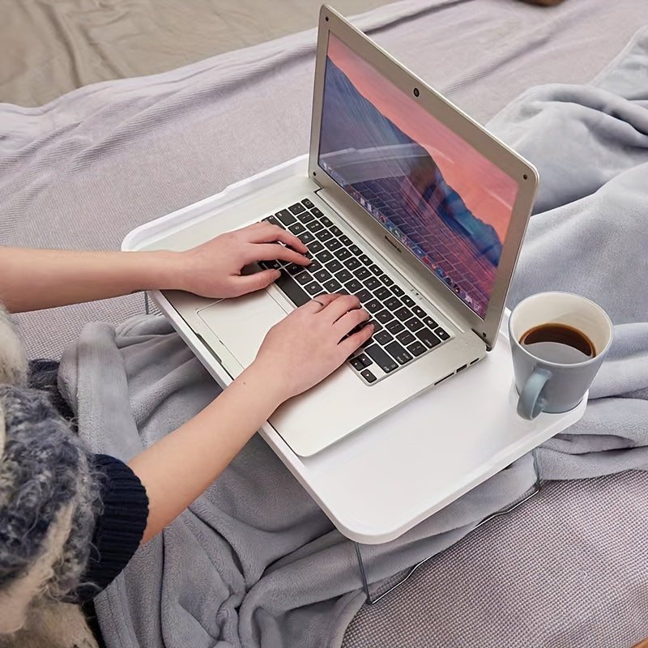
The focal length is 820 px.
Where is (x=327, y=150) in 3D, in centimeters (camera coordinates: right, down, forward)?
(0, -19, 90)

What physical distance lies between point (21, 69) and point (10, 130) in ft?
0.59

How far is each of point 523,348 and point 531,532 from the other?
28cm

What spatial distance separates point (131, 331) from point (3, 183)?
0.47m

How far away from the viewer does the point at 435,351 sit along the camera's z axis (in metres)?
0.78

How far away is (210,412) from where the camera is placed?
2.37 ft

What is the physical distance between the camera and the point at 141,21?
153cm

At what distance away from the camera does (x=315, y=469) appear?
71 centimetres

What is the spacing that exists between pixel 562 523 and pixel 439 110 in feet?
1.53

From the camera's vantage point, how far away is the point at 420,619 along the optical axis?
83 centimetres

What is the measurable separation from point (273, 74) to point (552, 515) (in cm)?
92

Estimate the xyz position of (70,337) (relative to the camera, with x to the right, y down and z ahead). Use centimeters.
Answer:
(-34, 2, 110)

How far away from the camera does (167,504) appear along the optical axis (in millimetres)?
685

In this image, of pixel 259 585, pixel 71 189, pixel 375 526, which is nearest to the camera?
pixel 375 526

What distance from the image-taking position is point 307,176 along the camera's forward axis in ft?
3.14

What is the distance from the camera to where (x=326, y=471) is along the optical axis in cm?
71

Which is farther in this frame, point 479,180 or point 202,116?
point 202,116

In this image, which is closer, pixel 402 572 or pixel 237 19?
pixel 402 572

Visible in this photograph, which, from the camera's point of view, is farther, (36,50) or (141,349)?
(36,50)

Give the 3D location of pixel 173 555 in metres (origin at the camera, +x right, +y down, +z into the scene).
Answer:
(-0.14, 0.22, 0.78)

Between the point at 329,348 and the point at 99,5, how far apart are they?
3.59 ft

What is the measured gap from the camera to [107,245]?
1204 millimetres

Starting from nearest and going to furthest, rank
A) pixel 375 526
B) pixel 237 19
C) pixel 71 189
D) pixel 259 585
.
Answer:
pixel 375 526
pixel 259 585
pixel 71 189
pixel 237 19
